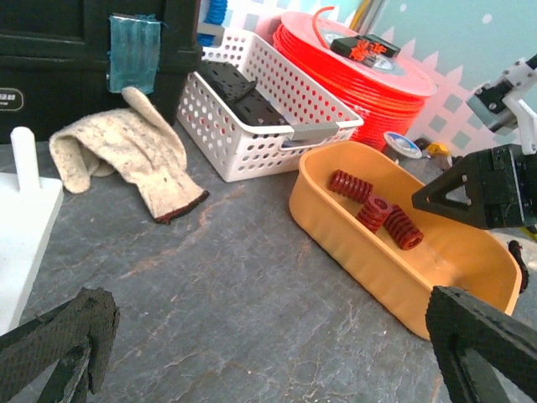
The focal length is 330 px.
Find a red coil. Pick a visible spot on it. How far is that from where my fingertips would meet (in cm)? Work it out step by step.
Where the fingertips would meet: pixel (276, 320), depth ≈ 9.5 cm
Red coil: pixel (399, 226), depth ≈ 40.1 cm
Ahead = object depth - fingertip depth = 40.1 - 9.5 = 30.6 cm
Right of the fingertips ≈ 15.4 cm
Down from the fingertips ≈ -0.8 cm
Straight-line distance = √(ahead² + right² + down²) = √(30.6² + 15.4² + (-0.8)²) = 34.3 cm
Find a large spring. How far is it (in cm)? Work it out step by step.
Location: (344, 184)
Opposite edges: (345, 197), (354, 176)
Size in pixels = √((354 - 345)² + (197 - 176)²) = 23 px
Real size ≈ 3.0 cm
Distance = focal length × real size / size in pixels = 330 × 3.0 / 23 = 43.0 cm
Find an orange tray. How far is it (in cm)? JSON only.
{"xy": [457, 255], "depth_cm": 40.0}
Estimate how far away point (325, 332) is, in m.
0.287
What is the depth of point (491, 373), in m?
0.068
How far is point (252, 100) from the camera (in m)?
0.501
